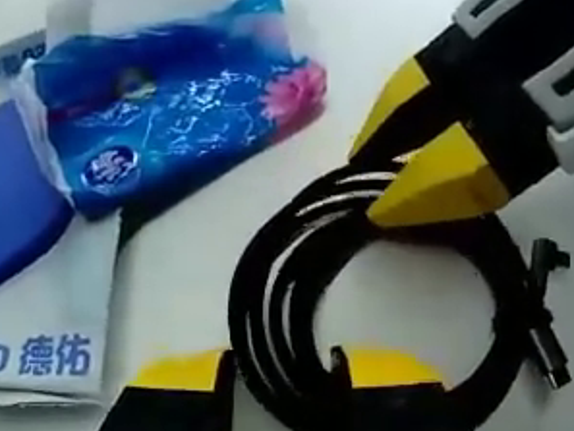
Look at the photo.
Let me know the depth of the spot at (51,74). In meters, please. Roughly is fine. Answer in a sentence.
=> The range from the camera to the spot at (51,74) is 0.14 metres.
Out of the spot at (259,174) and the spot at (368,414), which one is the farther away? Answer in a sentence.
=> Between the spot at (368,414) and the spot at (259,174), the one that lies farther from the camera is the spot at (259,174).
How far off is the spot at (134,238) from the spot at (51,74) (meters)? Roughly is fine. Answer in a sentence.
=> As the crow flies, the spot at (51,74) to the spot at (134,238) is 0.07 metres.
What is the direct line distance between the spot at (362,420) and the spot at (70,248) (meters)? Roughly is fine. Answer in a sentence.
=> The Euclidean distance from the spot at (362,420) to the spot at (70,248) measures 0.13 metres.
Depth-wise, the spot at (134,238) or the spot at (362,420): which comes first? Answer in a sentence.
=> In the depth comparison of the spot at (134,238) and the spot at (362,420), the closer one is the spot at (362,420).
What's the camera depth reading for the spot at (70,248) (meters)? Roughly is fine. Answer in a sentence.
=> The spot at (70,248) is at a depth of 0.15 metres.
distance from camera to the spot at (240,393) (meters)? Roughly is fine. Answer in a sentence.
=> By my estimate, the spot at (240,393) is 0.13 metres from the camera.
